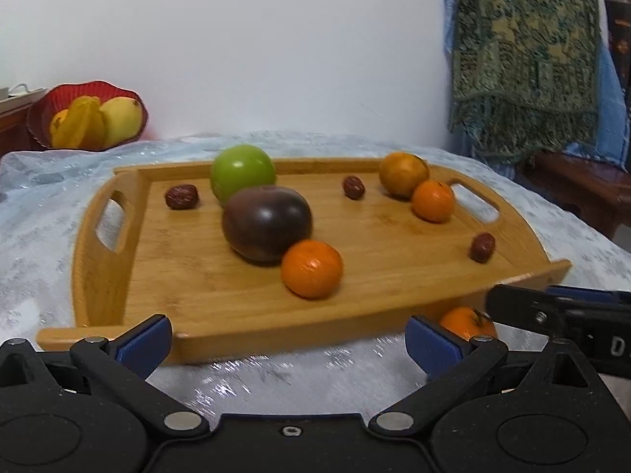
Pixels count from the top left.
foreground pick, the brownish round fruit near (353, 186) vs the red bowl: brownish round fruit
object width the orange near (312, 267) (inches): 1.5
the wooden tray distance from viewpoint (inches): 9.8
